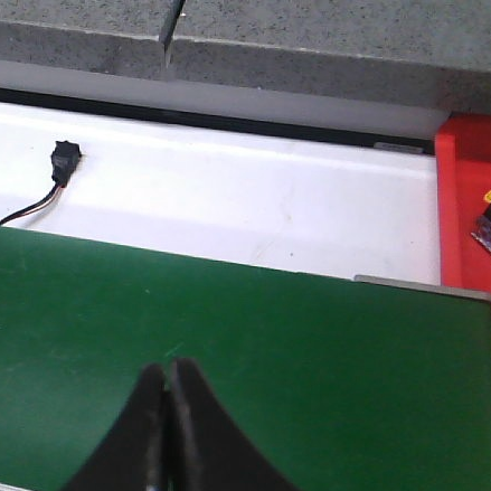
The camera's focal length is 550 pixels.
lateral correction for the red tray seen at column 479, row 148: 24.1 cm to the right
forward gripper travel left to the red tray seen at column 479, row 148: 34.0 cm
